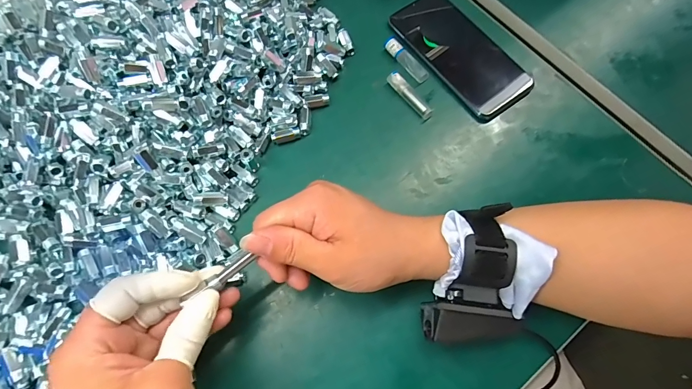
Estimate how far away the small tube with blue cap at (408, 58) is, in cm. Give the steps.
Endpoints: (387, 40), (426, 80)
Actual size ≈ 5.7 cm
Size in the image = sqrt((426 - 387)^2 + (80 - 40)^2) = 56 px
Focal length ≈ 370 px
Depth = focal length * actual size / size in the image = 370 * 5.7 / 56 = 37.7 cm
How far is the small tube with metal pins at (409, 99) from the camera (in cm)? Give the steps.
Endpoints: (389, 74), (430, 116)
Actual size ≈ 5.8 cm
Size in the image = sqrt((430 - 389)^2 + (116 - 74)^2) = 59 px
Depth = focal length * actual size / size in the image = 370 * 5.8 / 59 = 36.4 cm
